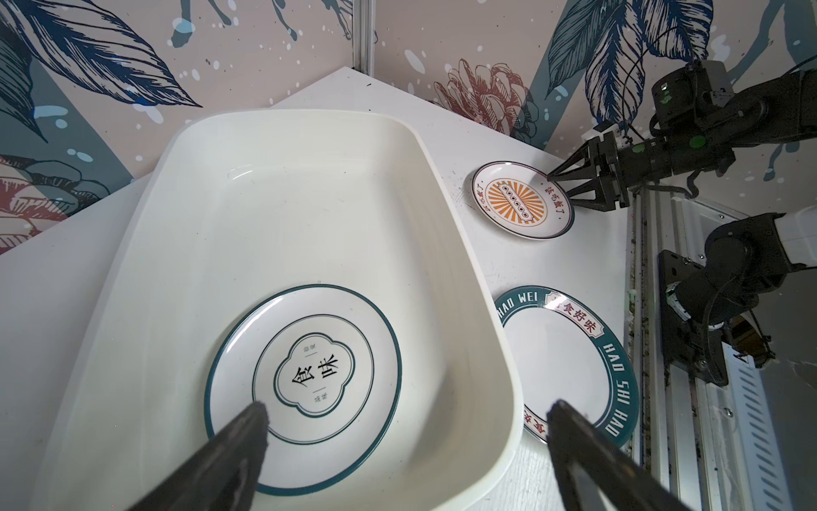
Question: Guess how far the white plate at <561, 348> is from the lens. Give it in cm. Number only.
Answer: 35.5

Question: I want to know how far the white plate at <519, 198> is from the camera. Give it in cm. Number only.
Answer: 51.6

